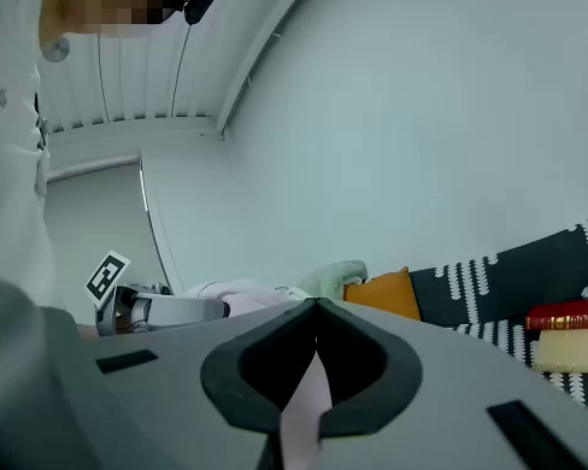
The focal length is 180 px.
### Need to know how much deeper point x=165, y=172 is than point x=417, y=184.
The gap is 3.1 ft.

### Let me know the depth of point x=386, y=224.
It's 3.2 ft away.

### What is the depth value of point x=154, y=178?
5.4 ft.

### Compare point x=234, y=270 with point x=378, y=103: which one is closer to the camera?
That would be point x=378, y=103.

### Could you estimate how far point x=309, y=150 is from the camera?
The depth is 4.1 ft.

